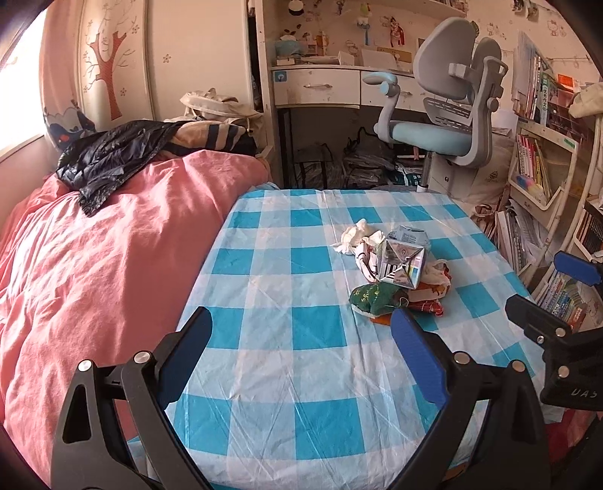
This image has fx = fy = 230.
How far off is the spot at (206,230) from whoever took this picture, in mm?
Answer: 385 mm
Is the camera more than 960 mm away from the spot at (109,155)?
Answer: no
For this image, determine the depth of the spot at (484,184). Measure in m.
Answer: 0.717 m
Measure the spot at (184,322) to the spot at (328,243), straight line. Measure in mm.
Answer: 234 mm
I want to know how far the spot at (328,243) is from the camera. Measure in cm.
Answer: 35.4 cm
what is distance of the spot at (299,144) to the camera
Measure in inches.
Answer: 61.8 in
